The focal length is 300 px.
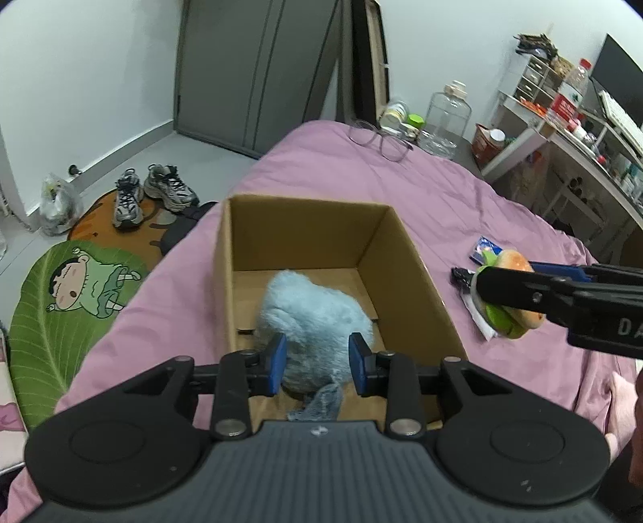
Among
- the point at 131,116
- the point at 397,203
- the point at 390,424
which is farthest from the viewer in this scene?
the point at 131,116

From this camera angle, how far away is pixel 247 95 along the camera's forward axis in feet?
3.792

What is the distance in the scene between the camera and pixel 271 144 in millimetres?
1294

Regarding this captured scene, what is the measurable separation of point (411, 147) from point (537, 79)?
62.8cm

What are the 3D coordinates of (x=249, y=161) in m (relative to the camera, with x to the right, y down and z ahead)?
(-0.324, -0.503, 1.326)

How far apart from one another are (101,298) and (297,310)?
2.535 feet

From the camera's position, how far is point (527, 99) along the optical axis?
2.216 feet

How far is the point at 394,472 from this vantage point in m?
0.045

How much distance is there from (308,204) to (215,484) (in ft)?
0.770

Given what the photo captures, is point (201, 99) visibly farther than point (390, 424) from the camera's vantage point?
Yes

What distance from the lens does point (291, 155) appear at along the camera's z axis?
0.471m

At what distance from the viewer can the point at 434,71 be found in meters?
0.867

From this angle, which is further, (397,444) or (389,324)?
(389,324)

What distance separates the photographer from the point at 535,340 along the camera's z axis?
32.5cm

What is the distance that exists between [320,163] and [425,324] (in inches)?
13.18

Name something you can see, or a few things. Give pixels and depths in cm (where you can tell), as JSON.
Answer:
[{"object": "open cardboard box", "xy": [406, 262], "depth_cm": 25.6}, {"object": "fluffy light-blue plush", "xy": [318, 318], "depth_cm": 20.0}, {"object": "blue knitted cloth", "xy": [322, 402]}, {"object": "clear bag", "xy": [480, 318]}]

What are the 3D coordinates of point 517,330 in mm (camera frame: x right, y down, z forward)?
(109, 34, 134)

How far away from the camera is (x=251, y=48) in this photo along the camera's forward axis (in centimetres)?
99.2
